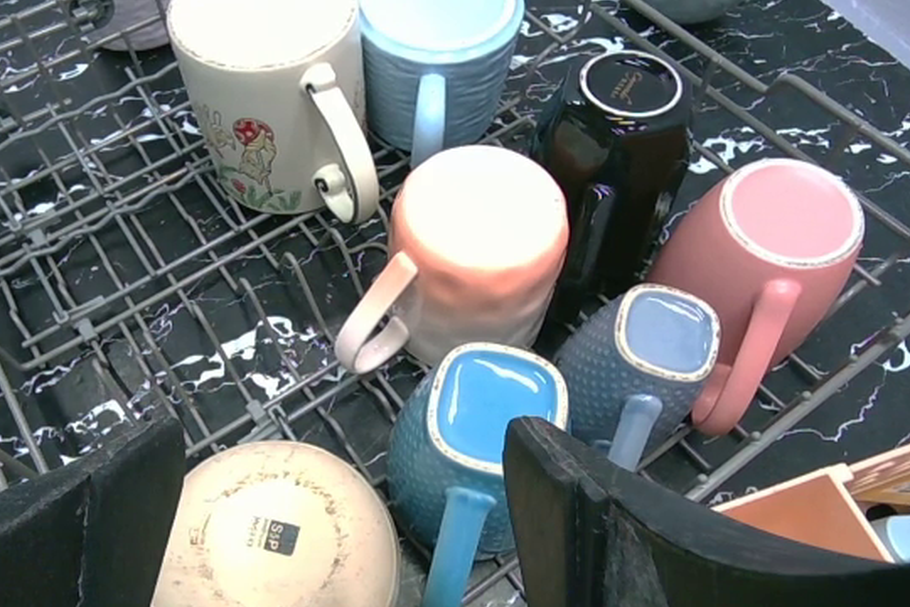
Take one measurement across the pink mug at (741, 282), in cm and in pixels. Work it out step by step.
Physical span ≈ 7.4 cm
Endpoints: (675, 228), (806, 335)
Span in the image = sqrt((806 - 675)^2 + (335 - 228)^2) = 169 px
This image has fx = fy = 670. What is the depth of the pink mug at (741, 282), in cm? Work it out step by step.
Depth = focal length * physical span / span in the image = 670 * 7.4 / 169 = 29.3 cm
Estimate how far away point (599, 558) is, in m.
0.092
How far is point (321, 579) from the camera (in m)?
0.225
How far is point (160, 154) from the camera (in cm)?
46.6
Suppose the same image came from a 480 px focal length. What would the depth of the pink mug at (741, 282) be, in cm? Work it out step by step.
Depth = focal length * physical span / span in the image = 480 * 7.4 / 169 = 21.0 cm
